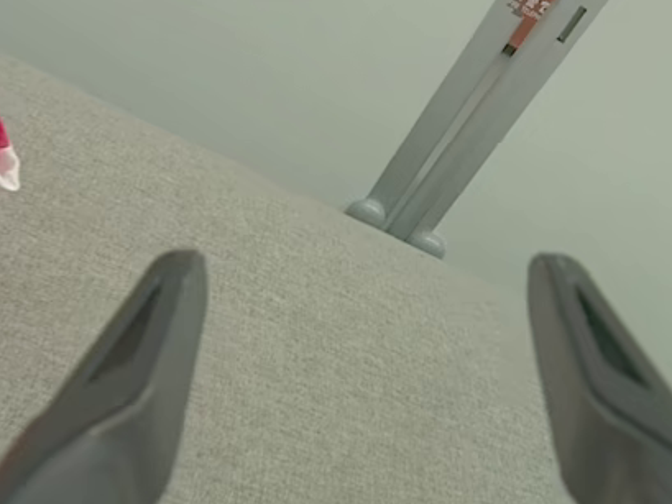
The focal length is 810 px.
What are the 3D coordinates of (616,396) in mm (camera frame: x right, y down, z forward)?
(29, 15, 82)

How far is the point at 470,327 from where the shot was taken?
0.43m

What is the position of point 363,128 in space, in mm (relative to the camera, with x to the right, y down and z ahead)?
(27, -117, 750)

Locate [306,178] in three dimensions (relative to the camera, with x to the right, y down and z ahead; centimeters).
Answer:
(-2.8, -7.3, 77.6)

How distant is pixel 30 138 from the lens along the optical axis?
360 millimetres

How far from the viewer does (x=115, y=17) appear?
0.69 metres

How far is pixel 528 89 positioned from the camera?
0.72m

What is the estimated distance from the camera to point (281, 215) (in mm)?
430

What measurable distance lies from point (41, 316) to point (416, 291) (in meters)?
0.21

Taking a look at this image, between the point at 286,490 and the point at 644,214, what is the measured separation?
0.61 metres

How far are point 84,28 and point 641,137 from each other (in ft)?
1.69

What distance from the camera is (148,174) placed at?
389 mm

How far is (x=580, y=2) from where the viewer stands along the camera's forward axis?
676mm

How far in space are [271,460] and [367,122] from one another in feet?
1.66

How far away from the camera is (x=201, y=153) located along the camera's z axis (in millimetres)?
446

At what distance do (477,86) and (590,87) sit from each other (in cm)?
10.2

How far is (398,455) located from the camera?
1.038 feet

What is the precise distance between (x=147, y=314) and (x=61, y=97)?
354 mm
